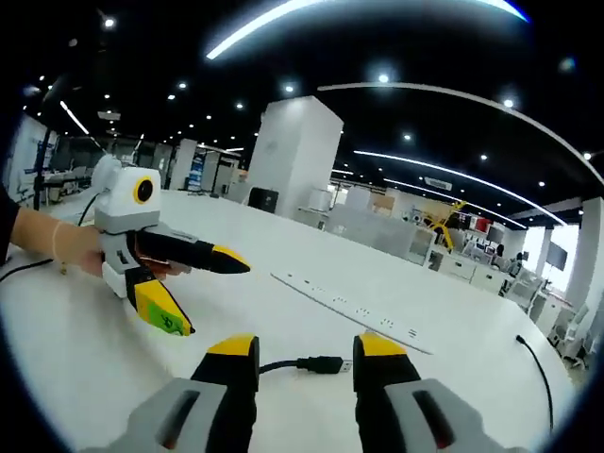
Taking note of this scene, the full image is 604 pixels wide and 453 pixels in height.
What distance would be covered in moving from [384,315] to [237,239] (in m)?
0.409

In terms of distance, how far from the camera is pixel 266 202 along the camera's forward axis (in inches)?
105.18

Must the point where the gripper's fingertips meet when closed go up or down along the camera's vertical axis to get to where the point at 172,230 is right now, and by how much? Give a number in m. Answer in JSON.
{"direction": "up", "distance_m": 0.066}

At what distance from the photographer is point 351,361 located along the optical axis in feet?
0.567

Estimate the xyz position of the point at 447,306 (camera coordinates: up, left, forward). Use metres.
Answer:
(-0.155, -0.333, 0.356)

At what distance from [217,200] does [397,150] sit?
4592 mm

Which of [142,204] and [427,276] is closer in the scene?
[142,204]

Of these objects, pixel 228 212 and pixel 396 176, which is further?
pixel 396 176

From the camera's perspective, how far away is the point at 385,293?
379 millimetres

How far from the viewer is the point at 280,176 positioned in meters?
2.886

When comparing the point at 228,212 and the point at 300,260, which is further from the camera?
the point at 228,212

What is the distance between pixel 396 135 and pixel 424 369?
4.582 m

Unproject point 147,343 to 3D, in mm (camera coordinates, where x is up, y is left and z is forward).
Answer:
(-95, 144, 122)

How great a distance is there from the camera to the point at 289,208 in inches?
116.99

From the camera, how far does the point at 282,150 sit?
285.1 cm

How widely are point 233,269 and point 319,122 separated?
3258mm

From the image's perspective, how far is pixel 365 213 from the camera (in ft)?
3.106

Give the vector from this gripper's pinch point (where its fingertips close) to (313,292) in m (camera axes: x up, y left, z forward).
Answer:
(-0.031, -0.004, 0.193)

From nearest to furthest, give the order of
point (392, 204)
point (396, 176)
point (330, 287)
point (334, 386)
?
point (334, 386) < point (330, 287) < point (392, 204) < point (396, 176)

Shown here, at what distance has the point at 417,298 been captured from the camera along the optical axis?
1.246 feet

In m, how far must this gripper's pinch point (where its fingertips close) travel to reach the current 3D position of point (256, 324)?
0.114

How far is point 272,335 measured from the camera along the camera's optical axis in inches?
7.76

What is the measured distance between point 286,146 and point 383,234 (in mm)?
2456

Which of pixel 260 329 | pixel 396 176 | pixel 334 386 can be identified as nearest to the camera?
pixel 334 386

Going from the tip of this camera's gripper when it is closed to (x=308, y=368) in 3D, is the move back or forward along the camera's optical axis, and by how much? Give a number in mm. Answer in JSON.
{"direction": "forward", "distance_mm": 22}

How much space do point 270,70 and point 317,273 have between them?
3.388 m

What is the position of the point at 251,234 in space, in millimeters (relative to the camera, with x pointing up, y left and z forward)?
(16, 165, 611)
